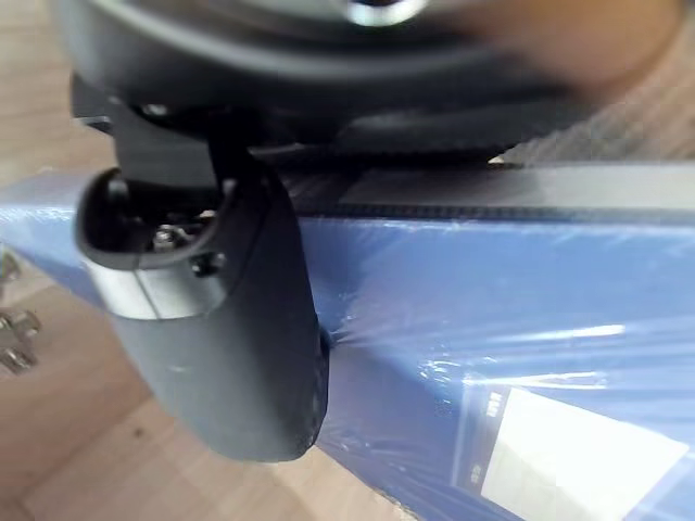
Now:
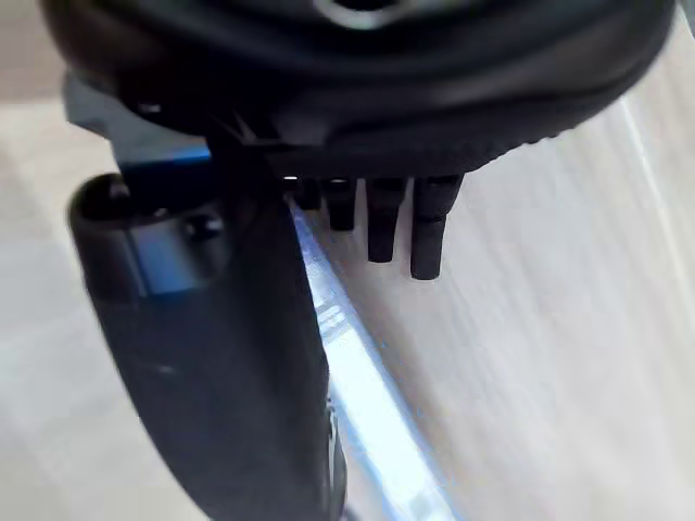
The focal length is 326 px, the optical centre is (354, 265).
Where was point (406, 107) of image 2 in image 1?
on the gripper
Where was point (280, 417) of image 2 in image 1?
on the gripper
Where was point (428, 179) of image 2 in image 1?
on the gripper
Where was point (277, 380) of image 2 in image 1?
on the gripper
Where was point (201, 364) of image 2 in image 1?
on the gripper
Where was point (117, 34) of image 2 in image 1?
on the gripper
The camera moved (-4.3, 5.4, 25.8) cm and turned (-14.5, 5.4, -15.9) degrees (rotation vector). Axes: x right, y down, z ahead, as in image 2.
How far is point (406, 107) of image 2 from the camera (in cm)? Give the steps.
Match in image 1: it moves with the camera, so can't triangulate
Estimated depth ~ 4.9 cm
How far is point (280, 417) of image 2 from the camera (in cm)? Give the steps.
Match in image 1: it moves with the camera, so can't triangulate
Estimated depth ~ 6.4 cm
